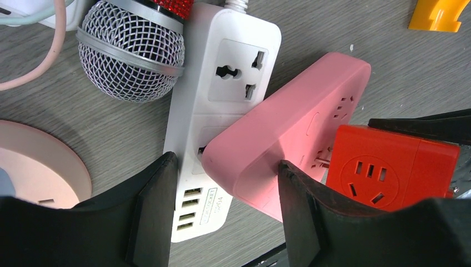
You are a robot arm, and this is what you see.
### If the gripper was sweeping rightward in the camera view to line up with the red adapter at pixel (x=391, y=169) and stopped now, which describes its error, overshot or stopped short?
stopped short

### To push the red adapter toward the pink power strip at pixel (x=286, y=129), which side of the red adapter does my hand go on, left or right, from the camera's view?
right

